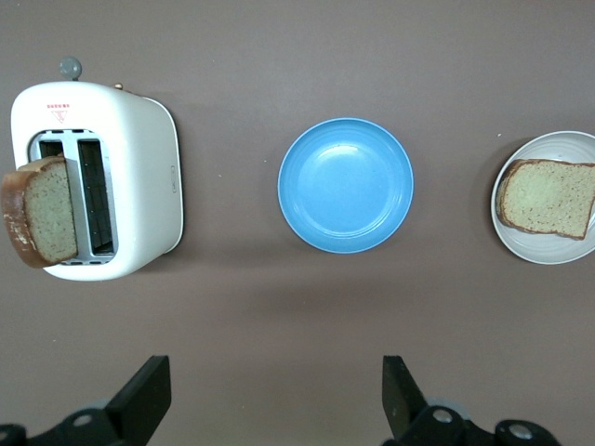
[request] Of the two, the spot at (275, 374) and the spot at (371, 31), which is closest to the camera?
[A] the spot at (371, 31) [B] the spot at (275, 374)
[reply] [A]
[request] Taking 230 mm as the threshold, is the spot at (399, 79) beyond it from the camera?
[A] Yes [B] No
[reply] [A]
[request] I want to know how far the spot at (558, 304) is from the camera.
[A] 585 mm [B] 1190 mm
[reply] [A]
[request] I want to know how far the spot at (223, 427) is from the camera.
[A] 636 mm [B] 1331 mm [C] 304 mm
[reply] [A]
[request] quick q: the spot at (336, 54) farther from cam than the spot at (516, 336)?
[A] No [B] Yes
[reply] [A]
